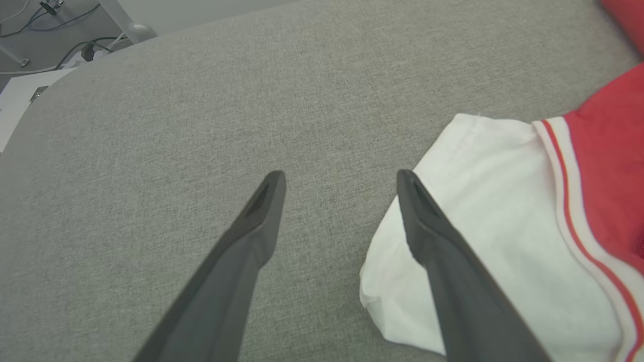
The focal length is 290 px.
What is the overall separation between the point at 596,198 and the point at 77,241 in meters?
0.311

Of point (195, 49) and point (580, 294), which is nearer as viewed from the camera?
point (580, 294)

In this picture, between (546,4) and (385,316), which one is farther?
(546,4)

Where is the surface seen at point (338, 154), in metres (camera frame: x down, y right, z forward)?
(-0.017, 0.011, 0.180)

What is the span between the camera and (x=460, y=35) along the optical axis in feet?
0.690

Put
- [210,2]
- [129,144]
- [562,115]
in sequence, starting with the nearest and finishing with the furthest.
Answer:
[562,115] < [129,144] < [210,2]

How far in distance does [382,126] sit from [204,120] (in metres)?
0.130

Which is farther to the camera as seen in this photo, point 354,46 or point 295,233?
point 354,46

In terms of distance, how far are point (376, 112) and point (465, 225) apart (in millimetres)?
90

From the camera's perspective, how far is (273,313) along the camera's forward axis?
150 millimetres

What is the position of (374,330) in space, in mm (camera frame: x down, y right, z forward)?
(73, 26, 141)

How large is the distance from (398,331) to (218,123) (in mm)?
174

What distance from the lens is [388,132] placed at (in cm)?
18.1

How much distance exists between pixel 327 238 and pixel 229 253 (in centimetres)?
9.5

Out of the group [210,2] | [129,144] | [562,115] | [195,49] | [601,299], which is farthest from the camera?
[210,2]

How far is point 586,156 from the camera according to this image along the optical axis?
147 mm

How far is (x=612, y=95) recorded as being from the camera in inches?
6.30

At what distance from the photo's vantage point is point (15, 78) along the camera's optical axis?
59.7 centimetres

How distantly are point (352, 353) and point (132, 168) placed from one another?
187 mm

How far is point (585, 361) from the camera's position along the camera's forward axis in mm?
125

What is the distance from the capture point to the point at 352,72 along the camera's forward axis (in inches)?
8.17

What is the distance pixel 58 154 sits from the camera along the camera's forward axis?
0.227 metres

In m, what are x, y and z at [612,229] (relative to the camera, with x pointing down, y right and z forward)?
(0.025, 0.148, 0.136)
